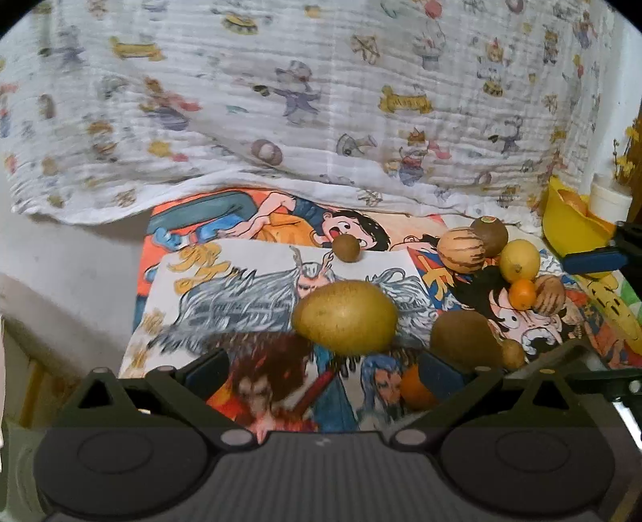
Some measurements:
Query: How far away from the viewer does the white cloth at (321, 100) sit? Roughly is fine.
Result: 278 mm.
Query: Now find how far the lemon at (520, 260) is from the white cloth at (321, 100). Roughly is fine.
Result: 280 mm.
Query: What distance is the comic posters at (249, 289) from the camera at? Roughly is fine.
Result: 244 mm.
Query: Can you measure the comic posters at (249, 289) to the small citrus at (522, 294)? Roughly is fine.
Result: 276 mm.
Query: Guess how far the large oval fruit at (345, 323) is from the lens. Roughly is fine.
Result: 191 mm.
